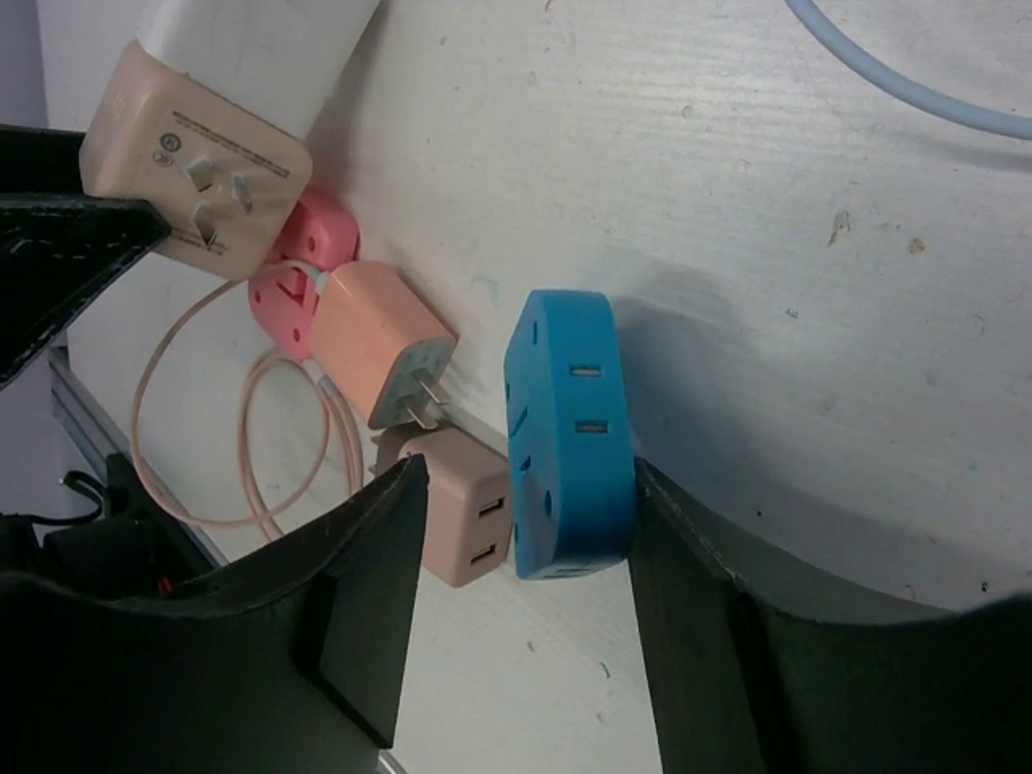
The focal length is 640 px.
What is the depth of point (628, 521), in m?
0.126
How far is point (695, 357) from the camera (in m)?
0.158
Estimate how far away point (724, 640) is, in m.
0.073
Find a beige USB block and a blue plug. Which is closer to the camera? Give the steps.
Beige USB block: at (460, 516), depth ~ 19.1 cm
Blue plug: at (565, 437), depth ~ 12.8 cm
Comparison: 12.8 < 19.1
Closer to the camera: blue plug
